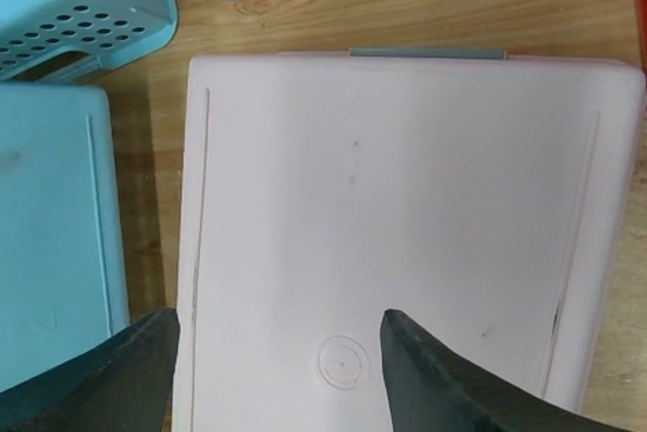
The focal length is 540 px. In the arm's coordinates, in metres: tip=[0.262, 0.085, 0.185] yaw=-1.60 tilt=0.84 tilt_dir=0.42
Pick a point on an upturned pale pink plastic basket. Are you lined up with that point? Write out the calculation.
Upturned pale pink plastic basket: pixel (415, 229)
Spot straight below the gripper: (377, 272)
Gap right in the picture ≈ 0.016 m
Gap up in the picture ≈ 0.019 m
Picture right, in the arm's axes = (cos(yaw), sin(yaw)) = (cos(-1.60), sin(-1.60)) = (-0.029, -1.000)
Picture up, in the arm's axes = (-sin(yaw), cos(yaw)) = (1.000, -0.029)
Move = gap right * picture right + gap up * picture up = 0.016 * (-0.029, -1.000) + 0.019 * (1.000, -0.029) = (0.019, -0.017) m
New position = tip + move = (0.262, 0.085) + (0.019, -0.017) = (0.281, 0.068) m
Length of the move = sqrt(0.019^2 + (-0.017)^2) = 0.025 m
Lined up (within 0.02 m)? 0.025 >= 0.02, so no
